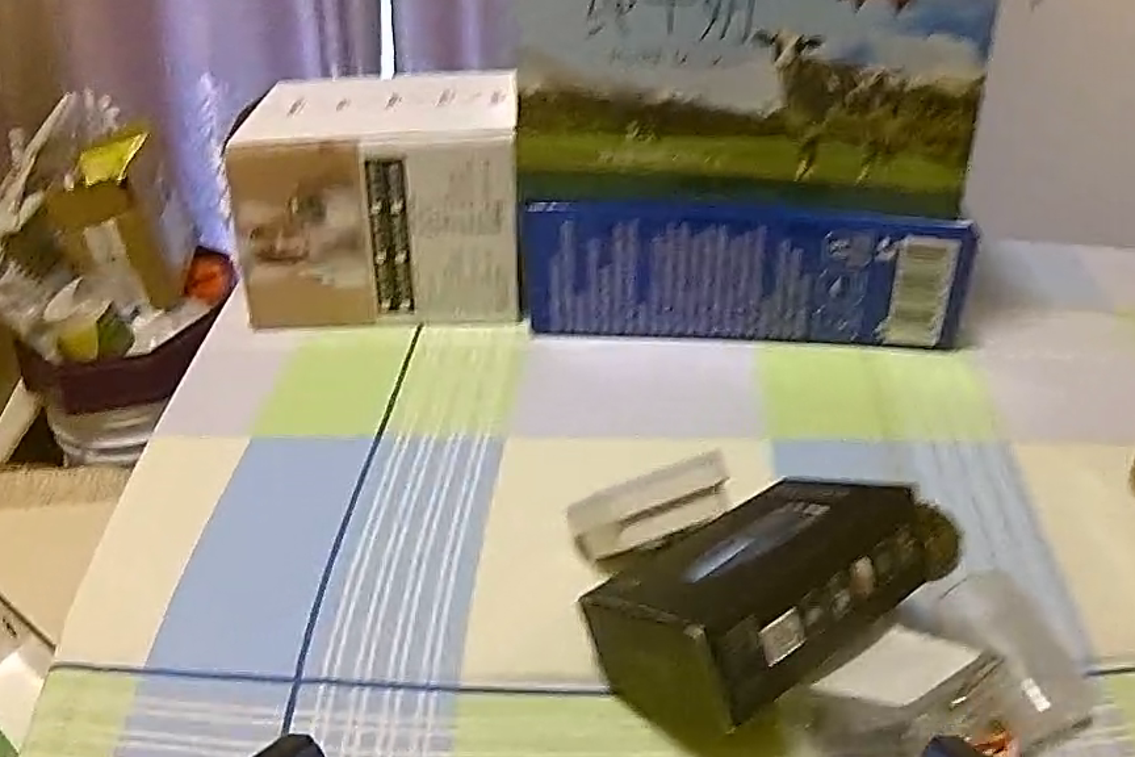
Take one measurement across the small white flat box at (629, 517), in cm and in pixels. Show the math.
Actual span: about 8.0 cm
Opposite edges: (573, 546), (727, 469)
Span in the image = sqrt((727 - 573)^2 + (546 - 469)^2) = 172 px
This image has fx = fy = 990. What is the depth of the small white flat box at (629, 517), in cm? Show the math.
Distance from the camera = focal length * actual span / span in the image = 990 * 8.0 / 172 = 46.0 cm
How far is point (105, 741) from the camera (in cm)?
37.2
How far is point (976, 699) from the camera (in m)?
0.355
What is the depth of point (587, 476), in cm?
51.5
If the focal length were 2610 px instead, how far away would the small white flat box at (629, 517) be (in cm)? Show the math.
Distance from the camera = focal length * actual span / span in the image = 2610 * 8.0 / 172 = 121.4 cm
